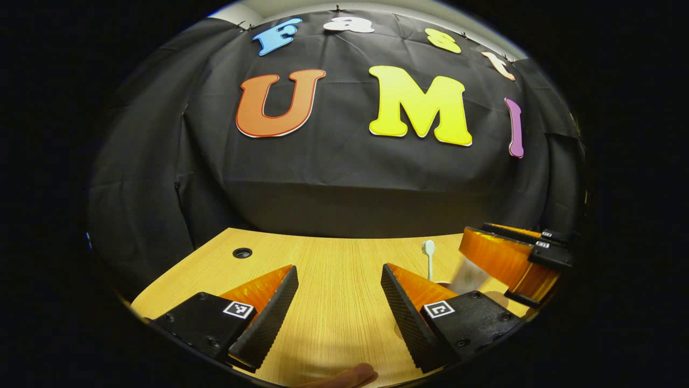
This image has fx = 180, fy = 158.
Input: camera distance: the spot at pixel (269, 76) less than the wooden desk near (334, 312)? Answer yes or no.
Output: no
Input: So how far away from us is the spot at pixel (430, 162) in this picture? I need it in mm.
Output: It's about 415 mm away.
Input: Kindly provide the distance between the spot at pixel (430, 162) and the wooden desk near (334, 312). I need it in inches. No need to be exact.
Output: About 18 in, straight-line.
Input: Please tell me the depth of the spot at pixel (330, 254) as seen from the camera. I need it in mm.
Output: It's 369 mm away.
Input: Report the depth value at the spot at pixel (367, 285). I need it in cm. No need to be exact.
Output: I'd estimate 27 cm.
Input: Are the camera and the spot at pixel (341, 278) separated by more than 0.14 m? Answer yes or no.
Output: yes
